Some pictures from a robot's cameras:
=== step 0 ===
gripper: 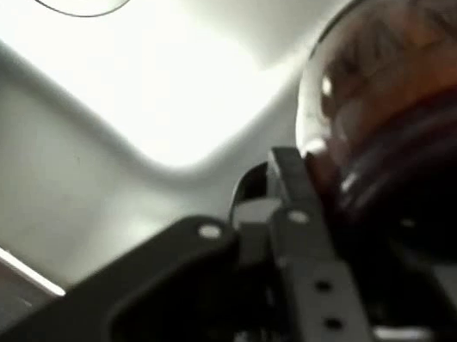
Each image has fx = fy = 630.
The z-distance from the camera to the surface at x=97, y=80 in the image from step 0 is forty-seven centimetres.
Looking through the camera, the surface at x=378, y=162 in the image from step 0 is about twelve centimetres away.
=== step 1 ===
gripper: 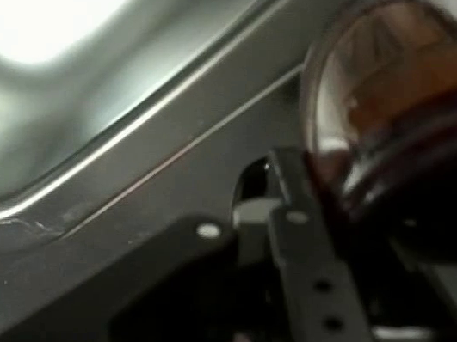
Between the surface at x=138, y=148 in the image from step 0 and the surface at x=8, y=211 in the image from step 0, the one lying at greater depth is the surface at x=138, y=148 in the image from step 0.
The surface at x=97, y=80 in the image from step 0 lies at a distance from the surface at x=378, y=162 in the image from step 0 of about thirty-eight centimetres.
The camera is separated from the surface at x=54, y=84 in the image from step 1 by forty-one centimetres.
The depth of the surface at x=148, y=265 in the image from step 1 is eleven centimetres.
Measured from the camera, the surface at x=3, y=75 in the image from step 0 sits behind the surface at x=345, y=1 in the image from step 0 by nine centimetres.
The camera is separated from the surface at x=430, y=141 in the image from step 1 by thirteen centimetres.
